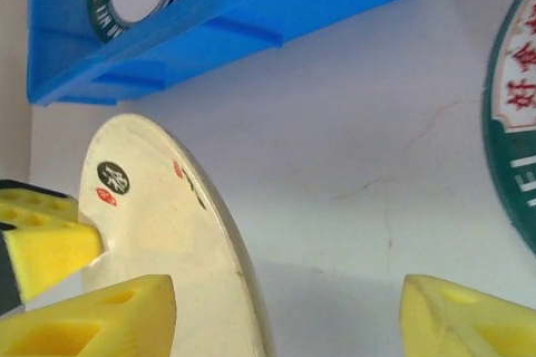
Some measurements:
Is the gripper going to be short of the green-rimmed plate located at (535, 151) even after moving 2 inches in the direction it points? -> Yes
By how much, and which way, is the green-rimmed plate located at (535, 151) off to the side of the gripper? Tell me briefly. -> 4.0 inches to the right.
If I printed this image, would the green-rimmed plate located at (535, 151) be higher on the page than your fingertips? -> Yes.
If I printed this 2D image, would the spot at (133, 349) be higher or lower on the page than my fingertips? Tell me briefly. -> The spot at (133, 349) is lower in the 2D image.
